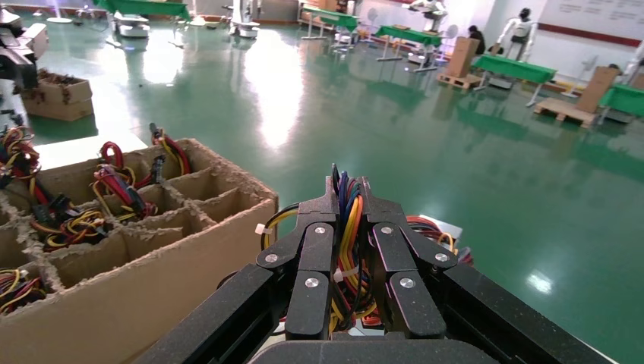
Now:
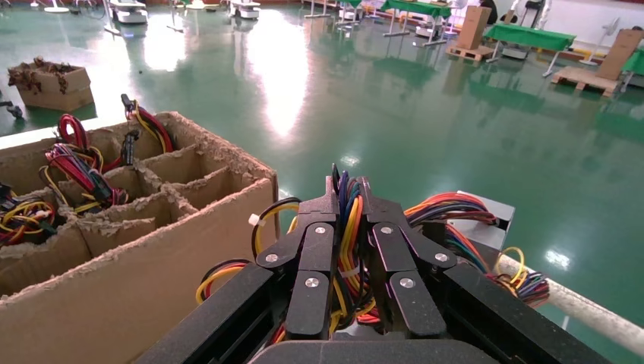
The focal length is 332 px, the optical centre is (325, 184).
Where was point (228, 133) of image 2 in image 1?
[224, 148]
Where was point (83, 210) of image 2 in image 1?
[123, 219]
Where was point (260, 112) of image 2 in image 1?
[255, 130]
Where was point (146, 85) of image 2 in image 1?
[144, 98]
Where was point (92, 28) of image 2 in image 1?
[93, 40]
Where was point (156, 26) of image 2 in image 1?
[156, 40]
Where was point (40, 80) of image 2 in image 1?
[44, 91]
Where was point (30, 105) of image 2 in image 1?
[32, 113]
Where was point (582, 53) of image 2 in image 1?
[563, 86]
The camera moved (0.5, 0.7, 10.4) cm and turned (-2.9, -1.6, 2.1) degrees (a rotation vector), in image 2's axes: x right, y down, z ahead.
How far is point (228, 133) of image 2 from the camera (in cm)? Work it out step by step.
In image 1: (224, 148)
Lens distortion: small
With the camera's turn undone = (224, 148) rotated by (2.9, 1.6, -2.1) degrees = (232, 135)
Disparity in x = 232 - 228 = 4 px, too small to triangulate
Depth by eye: about 269.3 cm
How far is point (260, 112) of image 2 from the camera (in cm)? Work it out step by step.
In image 1: (255, 130)
Lens distortion: small
With the camera's turn undone = (255, 130) rotated by (2.9, 1.6, -2.1) degrees = (262, 115)
Disparity in y = 115 - 112 = 3 px, too small to triangulate
Depth by eye: about 310.6 cm
